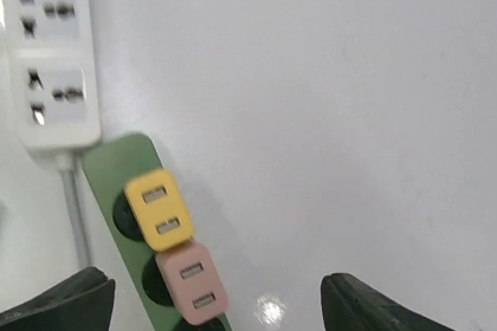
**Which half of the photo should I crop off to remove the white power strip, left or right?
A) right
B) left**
B)

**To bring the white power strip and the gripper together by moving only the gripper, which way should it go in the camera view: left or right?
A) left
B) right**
A)

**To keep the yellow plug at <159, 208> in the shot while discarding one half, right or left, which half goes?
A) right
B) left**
A)

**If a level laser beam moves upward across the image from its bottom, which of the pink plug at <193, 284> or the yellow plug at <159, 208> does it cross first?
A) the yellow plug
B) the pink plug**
B)

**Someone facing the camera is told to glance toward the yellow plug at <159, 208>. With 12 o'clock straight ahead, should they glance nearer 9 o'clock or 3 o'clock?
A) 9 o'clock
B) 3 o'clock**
B)

